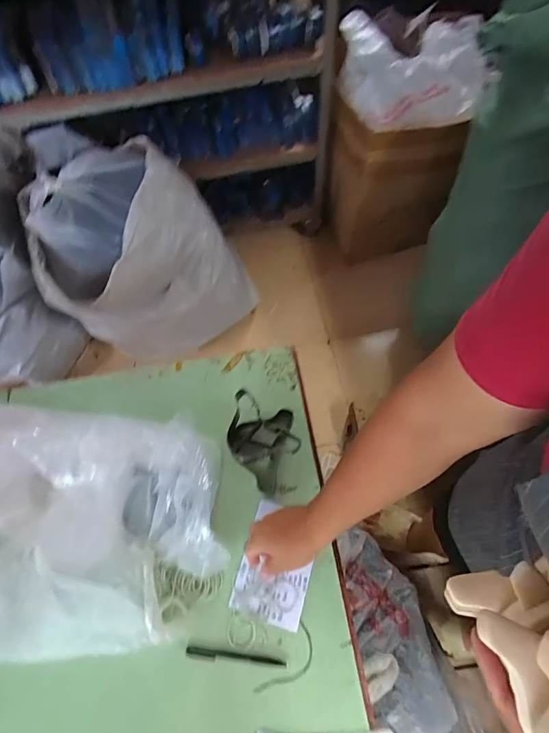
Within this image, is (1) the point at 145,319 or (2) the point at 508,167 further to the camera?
(1) the point at 145,319

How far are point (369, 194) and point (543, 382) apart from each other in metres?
1.343

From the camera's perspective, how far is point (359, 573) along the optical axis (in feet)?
2.314

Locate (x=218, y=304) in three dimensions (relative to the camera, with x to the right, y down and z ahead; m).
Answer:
(-0.207, -0.230, 1.493)

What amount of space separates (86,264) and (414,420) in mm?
1114

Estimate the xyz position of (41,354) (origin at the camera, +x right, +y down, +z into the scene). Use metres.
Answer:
(-0.853, -0.044, 1.476)

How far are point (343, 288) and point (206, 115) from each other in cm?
84.9

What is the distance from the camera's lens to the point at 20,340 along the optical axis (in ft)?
4.411

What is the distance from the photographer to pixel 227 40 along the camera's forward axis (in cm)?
102.5

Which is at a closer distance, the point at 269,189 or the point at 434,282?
the point at 434,282

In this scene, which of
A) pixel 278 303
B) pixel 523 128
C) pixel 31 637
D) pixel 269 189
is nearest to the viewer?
pixel 31 637

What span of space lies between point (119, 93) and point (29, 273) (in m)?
0.570

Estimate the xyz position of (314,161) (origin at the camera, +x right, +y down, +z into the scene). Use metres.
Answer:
(0.147, -0.751, 1.474)

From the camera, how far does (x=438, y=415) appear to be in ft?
1.199

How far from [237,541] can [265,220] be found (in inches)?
56.63

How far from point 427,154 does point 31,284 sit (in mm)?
1274

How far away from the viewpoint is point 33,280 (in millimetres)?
1239

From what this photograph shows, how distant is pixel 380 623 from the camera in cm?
66.6

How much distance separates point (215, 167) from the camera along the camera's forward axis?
4.472 ft

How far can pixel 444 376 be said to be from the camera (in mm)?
352

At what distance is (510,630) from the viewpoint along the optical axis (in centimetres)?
26.6

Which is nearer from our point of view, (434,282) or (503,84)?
(503,84)

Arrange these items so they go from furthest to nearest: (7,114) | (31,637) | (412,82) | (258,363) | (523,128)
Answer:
(412,82) → (7,114) → (523,128) → (258,363) → (31,637)
